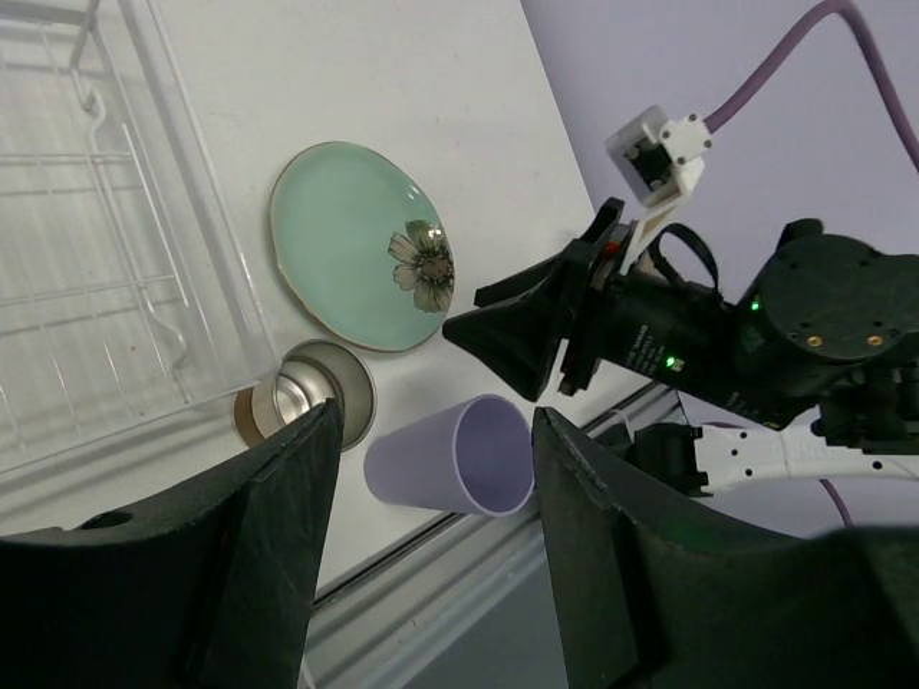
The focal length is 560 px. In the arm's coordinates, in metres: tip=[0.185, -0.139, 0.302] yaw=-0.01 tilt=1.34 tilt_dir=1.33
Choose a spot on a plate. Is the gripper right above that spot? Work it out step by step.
Plate: pixel (352, 259)
Where the gripper would land: (132, 494)
Gap right in the image ≈ 0.138 m
Gap up in the image ≈ 0.219 m
Image right, in the arm's axes = (cos(yaw), sin(yaw)) = (cos(-0.01), sin(-0.01)) = (1.000, -0.010)
Image up, in the arm's axes = (-sin(yaw), cos(yaw)) = (0.010, 1.000)
Move = gap right × image right + gap up × image up = 0.138 × (1.000, -0.010) + 0.219 × (0.010, 1.000) = (0.140, 0.218) m
Target = tip + move = (0.185, -0.139) + (0.140, 0.218) = (0.325, 0.079) m
Distance to move = √(0.140² + 0.218²) = 0.259 m
Lined up (within 0.02 m)? 0.259 ≥ 0.02, so no
